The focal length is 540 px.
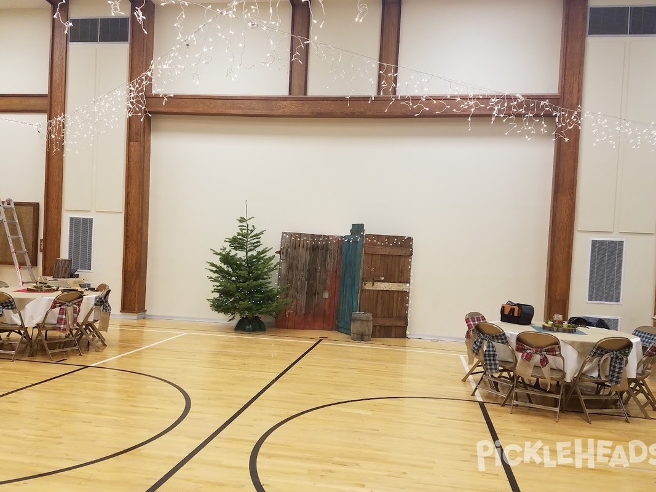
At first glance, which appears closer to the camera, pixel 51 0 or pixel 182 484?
pixel 182 484

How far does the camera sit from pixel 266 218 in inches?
406

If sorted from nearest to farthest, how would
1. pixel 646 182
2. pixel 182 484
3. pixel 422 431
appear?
pixel 182 484 < pixel 422 431 < pixel 646 182

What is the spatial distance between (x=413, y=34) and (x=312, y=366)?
6.29 metres

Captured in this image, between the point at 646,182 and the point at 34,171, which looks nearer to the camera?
the point at 646,182

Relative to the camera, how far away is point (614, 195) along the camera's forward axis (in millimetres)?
8885

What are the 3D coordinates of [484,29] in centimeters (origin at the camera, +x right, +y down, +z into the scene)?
(279, -384, 953)

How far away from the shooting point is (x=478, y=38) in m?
9.55

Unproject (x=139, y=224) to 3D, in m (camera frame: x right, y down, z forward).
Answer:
(-3.61, -0.42, 10.28)

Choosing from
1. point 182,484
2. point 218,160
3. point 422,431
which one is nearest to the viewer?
point 182,484

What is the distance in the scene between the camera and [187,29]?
10358 millimetres

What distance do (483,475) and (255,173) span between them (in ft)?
24.9

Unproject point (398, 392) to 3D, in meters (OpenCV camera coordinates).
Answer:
(0.78, 1.62, 5.96)

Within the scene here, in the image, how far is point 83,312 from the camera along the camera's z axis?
7.31 metres

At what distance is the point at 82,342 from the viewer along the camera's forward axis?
798 centimetres

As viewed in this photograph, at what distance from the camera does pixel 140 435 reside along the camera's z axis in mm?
4296

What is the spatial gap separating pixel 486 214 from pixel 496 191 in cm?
45

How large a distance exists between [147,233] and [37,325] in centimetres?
395

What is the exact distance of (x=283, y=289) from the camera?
9.69 metres

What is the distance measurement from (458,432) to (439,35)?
7400mm

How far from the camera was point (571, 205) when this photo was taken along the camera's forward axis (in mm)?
8955

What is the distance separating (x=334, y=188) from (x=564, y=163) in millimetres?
3989

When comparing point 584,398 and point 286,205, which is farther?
point 286,205
